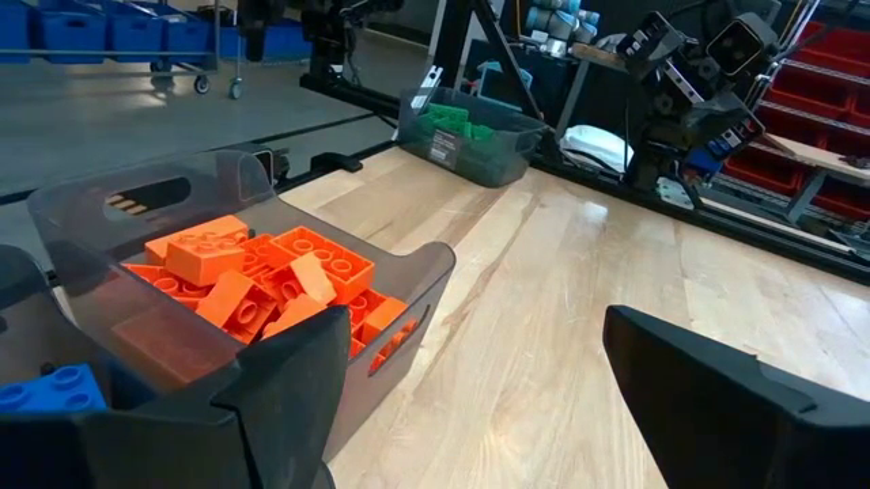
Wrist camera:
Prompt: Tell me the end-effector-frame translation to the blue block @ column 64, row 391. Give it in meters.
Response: The hand-frame displacement from the fingertips to the blue block @ column 64, row 391 is 0.155 m to the left, 0.056 m down and 0.042 m forward.

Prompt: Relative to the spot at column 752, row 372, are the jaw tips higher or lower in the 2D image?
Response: The jaw tips are higher in the 2D image.

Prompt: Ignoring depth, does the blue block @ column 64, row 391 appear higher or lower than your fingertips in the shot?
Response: In the shot, the blue block @ column 64, row 391 appears lower than the fingertips.

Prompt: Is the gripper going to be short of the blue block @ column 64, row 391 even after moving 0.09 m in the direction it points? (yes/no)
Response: no

